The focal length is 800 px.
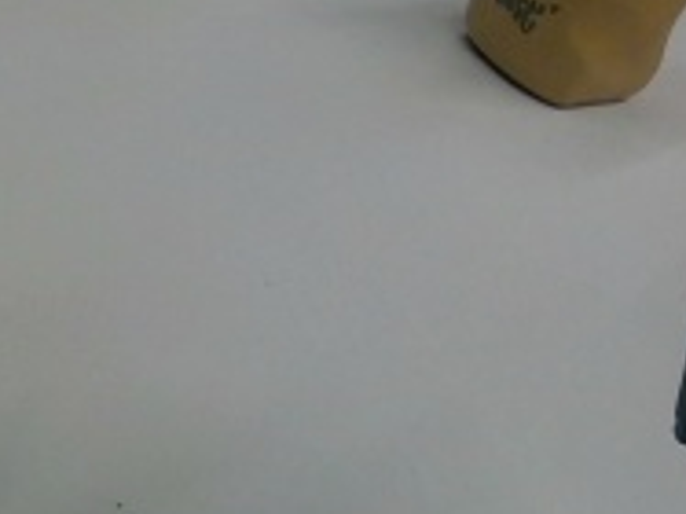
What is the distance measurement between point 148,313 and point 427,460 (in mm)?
81

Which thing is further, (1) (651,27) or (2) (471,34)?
(2) (471,34)

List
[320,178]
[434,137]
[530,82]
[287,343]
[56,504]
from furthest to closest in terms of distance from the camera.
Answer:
[530,82]
[434,137]
[320,178]
[287,343]
[56,504]

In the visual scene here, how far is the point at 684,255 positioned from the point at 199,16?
0.700 ft

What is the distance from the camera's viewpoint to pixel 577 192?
1.009 feet

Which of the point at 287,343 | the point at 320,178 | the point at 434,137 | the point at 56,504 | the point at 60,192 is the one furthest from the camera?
the point at 434,137

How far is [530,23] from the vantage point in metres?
0.338

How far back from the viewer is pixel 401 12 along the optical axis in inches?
15.45

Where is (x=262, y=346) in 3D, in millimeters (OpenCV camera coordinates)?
(-22, 24, 215)

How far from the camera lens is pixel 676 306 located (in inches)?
10.69

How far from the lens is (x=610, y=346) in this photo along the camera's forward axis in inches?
9.85

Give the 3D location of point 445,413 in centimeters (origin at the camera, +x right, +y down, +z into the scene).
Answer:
(2.6, 4.0, 21.5)

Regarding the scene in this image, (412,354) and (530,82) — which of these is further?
(530,82)

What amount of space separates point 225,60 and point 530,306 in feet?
0.515

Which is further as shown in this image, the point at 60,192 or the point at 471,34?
the point at 471,34

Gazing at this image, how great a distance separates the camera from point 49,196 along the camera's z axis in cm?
23.7

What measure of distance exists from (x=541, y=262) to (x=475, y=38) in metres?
0.139

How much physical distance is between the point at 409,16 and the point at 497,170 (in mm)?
120

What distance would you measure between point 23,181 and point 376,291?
0.376 feet

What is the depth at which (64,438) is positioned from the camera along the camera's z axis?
7.06 inches

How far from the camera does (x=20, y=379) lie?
0.187 meters

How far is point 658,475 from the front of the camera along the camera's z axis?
8.60 inches

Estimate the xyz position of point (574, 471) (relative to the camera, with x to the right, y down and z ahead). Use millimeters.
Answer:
(57, 54, 212)
